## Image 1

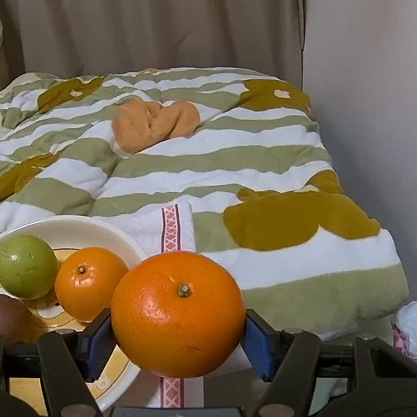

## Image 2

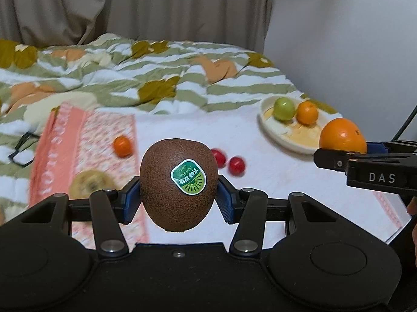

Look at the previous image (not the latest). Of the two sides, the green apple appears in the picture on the left.
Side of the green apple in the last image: right.
